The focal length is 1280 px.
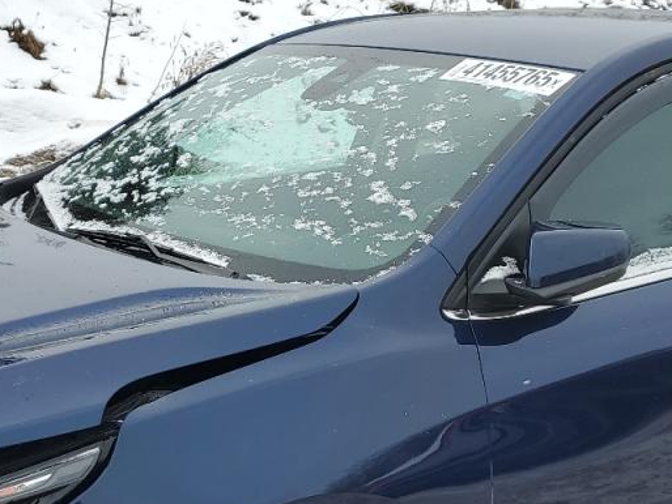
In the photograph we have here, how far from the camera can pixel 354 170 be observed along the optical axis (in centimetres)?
303

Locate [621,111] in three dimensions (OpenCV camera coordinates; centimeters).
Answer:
(67, -32, 304)

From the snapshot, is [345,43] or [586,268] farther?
[345,43]

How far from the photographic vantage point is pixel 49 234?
3122 millimetres

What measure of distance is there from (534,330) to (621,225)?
42 cm

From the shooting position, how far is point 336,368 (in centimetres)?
240

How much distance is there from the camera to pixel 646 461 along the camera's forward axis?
9.49ft

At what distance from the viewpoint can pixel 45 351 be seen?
224cm

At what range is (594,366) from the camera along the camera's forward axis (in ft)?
9.10

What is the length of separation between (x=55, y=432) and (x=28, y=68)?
15.1 metres

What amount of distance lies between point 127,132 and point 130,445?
1834mm

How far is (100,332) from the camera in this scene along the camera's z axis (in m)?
2.34

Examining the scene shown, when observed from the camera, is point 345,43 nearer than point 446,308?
No

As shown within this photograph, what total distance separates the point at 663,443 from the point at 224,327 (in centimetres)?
115

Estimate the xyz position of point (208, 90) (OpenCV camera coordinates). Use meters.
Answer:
(-0.38, -0.47, 3.84)

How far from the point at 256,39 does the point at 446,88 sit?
16.7 m

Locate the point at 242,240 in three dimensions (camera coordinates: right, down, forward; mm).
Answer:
(-211, -23, 2905)

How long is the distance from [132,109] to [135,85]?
1.74m

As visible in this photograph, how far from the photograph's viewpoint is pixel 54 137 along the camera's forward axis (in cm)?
1260

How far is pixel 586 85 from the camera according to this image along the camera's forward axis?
9.86ft
